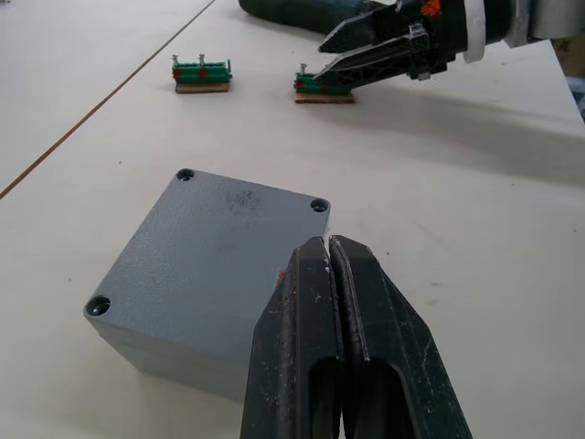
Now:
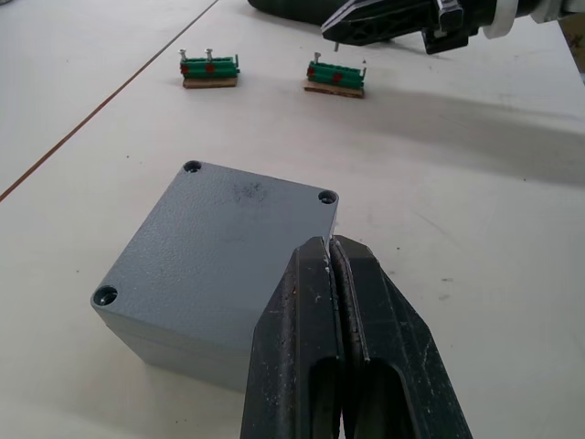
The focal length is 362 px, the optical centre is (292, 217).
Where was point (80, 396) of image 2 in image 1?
[73, 405]
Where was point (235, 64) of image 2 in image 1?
[227, 69]
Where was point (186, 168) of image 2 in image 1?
[179, 176]
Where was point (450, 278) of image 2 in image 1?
[440, 283]
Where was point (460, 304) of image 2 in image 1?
[450, 308]
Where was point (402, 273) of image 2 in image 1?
[393, 278]
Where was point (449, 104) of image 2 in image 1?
[439, 110]
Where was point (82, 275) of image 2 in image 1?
[74, 283]
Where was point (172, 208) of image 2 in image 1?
[165, 217]
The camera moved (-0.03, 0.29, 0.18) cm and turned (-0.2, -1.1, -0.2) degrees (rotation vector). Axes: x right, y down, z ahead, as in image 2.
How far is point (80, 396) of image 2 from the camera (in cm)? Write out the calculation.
Match in image 1: (73, 405)
Lens distortion: small
Without the rotation = (73, 405) rotated by (0.2, 1.1, 0.2) degrees = (82, 401)
Shift in y = 401 − 396 = 5 px, too small to triangulate
Depth ≈ 14.7 cm
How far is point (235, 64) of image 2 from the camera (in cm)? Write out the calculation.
Match in image 1: (227, 69)
Lens distortion: small
Without the rotation = (227, 69) rotated by (0.2, 1.1, 0.2) degrees = (235, 68)
Shift in y = 68 − 64 = 4 px, too small to triangulate
Depth ≈ 29.8 cm
